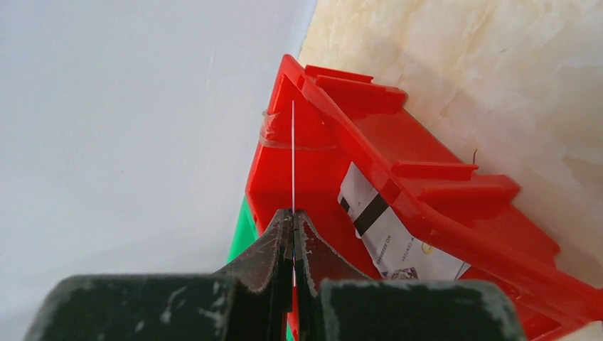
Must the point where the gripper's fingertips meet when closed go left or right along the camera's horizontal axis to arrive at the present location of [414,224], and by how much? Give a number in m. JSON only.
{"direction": "right", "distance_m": 0.041}

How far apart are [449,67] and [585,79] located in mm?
65

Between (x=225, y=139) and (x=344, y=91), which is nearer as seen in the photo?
(x=344, y=91)

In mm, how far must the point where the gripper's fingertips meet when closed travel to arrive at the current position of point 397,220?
85

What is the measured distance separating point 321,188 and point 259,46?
0.18 meters

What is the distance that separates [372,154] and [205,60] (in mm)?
271

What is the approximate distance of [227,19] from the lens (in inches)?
12.07

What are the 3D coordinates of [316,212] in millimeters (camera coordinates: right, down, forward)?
(12, 32, 249)

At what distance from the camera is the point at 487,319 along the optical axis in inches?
1.22

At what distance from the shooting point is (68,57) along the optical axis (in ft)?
0.93

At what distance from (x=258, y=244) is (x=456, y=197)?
0.238ft

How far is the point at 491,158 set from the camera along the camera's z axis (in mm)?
154

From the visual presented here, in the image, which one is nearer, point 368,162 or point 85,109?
point 368,162

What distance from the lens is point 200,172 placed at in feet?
1.44

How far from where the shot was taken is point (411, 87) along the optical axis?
0.655 ft

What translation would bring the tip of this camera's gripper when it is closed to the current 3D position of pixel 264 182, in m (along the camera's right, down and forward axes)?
(-0.025, -0.012, 0.093)

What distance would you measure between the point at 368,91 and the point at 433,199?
94mm

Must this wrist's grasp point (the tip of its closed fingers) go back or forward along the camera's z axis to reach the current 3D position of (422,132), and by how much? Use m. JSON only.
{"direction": "forward", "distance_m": 0.033}

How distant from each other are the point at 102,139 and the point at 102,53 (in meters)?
0.10

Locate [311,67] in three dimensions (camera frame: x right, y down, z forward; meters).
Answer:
(0.005, -0.059, 0.172)

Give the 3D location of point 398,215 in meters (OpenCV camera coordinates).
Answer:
(0.033, 0.015, 0.105)

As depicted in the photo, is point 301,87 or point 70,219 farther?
point 70,219

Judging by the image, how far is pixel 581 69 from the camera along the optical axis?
0.12 metres

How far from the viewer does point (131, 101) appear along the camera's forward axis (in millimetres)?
331

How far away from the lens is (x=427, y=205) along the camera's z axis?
10.1 centimetres

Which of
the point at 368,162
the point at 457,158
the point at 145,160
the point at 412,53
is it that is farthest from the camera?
the point at 145,160

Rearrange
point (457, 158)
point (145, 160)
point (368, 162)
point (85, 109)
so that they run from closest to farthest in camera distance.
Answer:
1. point (368, 162)
2. point (457, 158)
3. point (85, 109)
4. point (145, 160)
